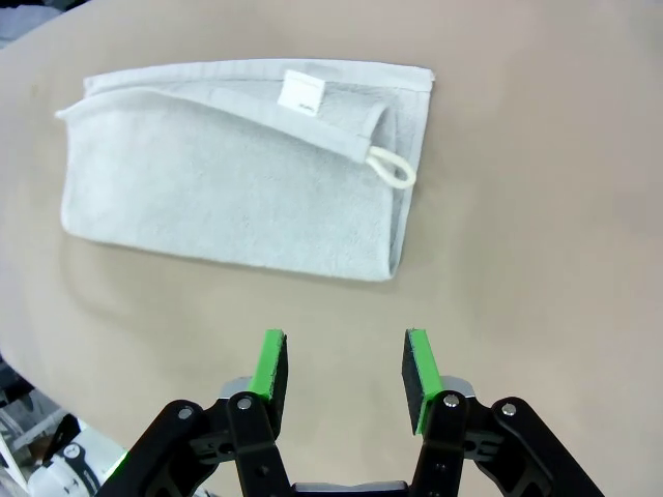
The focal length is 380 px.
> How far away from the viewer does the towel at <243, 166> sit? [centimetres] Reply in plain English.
Seen from the camera, the towel at <243, 166> lies at a depth of 29 cm.
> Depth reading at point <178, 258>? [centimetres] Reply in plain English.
The distance from the camera to point <178, 258> is 33 cm.
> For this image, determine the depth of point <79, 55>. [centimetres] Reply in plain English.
The camera sees point <79, 55> at a depth of 32 cm.
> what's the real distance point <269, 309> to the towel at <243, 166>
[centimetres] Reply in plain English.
The actual distance between point <269, 309> and the towel at <243, 166> is close to 12 cm.
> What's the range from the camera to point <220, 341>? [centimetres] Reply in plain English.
Seen from the camera, point <220, 341> lies at a depth of 33 cm.
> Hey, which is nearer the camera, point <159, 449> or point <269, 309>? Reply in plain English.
In this photo, of point <159, 449> and point <269, 309>, the one closer to the camera is point <159, 449>.
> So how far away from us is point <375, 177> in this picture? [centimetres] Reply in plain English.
Measured from the camera, point <375, 177> is 26 cm away.
